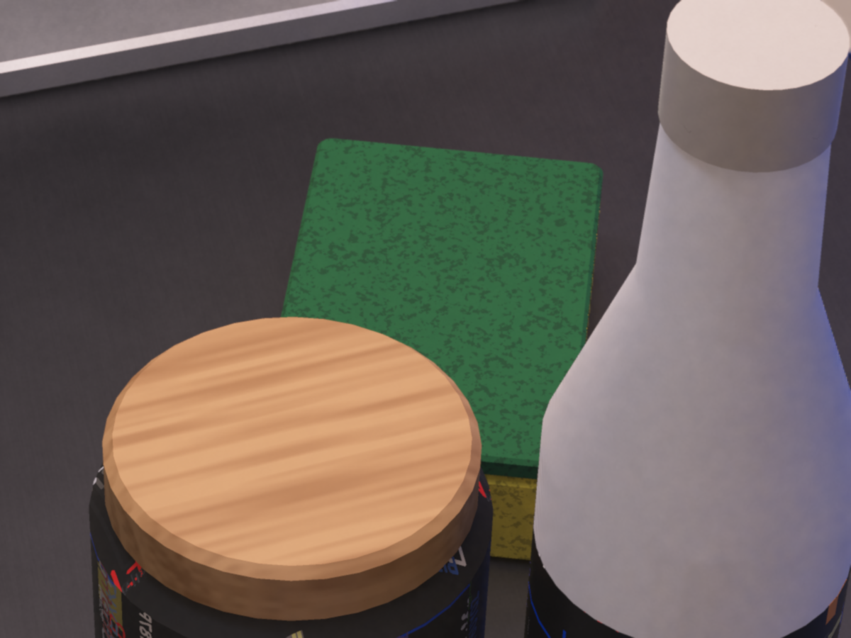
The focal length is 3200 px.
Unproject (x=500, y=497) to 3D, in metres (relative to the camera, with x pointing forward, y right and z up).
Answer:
(0.739, 0.017, -0.041)

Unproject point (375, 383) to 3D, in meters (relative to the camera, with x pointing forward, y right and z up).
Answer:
(0.643, -0.010, -0.013)

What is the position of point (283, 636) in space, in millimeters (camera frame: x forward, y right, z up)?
(614, -27, -61)

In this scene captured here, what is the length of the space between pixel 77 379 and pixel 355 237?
7.8 cm

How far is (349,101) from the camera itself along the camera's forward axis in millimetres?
884

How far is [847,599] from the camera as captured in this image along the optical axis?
749 millimetres

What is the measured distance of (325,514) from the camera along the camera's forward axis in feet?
2.018

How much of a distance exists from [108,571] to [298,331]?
65 millimetres

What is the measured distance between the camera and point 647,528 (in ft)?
1.849

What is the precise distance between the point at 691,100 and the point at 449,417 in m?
0.134

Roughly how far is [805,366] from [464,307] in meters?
0.222

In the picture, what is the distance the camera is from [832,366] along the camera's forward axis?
1.853 feet

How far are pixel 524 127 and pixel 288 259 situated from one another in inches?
3.39

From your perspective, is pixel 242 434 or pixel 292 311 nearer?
pixel 242 434

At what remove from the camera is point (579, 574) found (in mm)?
580

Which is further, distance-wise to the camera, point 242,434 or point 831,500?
point 242,434

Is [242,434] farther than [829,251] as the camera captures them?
No

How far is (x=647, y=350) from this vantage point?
0.555 metres

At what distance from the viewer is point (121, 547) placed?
62.9cm

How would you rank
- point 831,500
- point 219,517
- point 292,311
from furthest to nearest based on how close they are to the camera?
1. point 292,311
2. point 219,517
3. point 831,500

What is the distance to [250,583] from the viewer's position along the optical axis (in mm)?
606

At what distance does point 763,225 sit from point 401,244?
0.860 feet

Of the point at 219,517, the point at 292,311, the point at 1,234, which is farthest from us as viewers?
the point at 1,234
